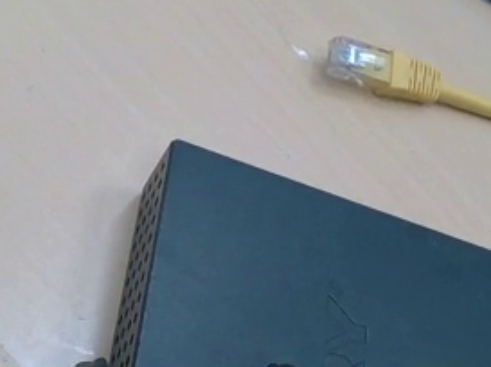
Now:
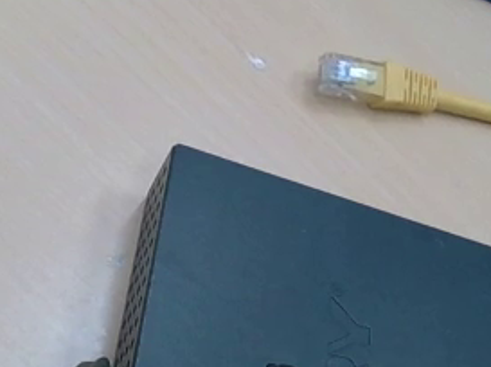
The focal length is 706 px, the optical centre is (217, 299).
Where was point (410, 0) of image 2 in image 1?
[445, 10]
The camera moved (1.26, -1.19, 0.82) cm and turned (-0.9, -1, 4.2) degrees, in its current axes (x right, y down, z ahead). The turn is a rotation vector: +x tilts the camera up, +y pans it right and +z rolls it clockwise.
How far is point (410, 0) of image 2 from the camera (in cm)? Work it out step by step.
Match in image 1: (445, 10)
Lens distortion: small
With the camera's turn undone = (445, 10) rotated by (0.9, 1, -4.2) degrees = (438, -21)
Disparity in x = 438 - 410 = 28 px
Pixels from centre = 438 - 217 = 221 px
Depth = (focal length × move right - pixels from centre × move ahead) / disparity = (706 × 1.26 - 221 × 0.82) / 28 = (889.56 - 181.22) / 28 = 708.34 / 28 = 25.3 cm
